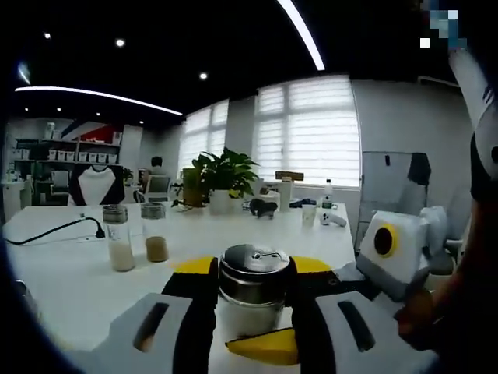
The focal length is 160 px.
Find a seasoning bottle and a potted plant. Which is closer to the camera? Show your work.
Seasoning bottle: at (152, 210), depth: about 27.7 cm
Potted plant: at (227, 175), depth: about 84.7 cm
Comparison: 27.7 < 84.7
Answer: seasoning bottle
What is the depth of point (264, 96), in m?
2.594
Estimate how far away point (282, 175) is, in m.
1.751
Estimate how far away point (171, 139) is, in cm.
423.5
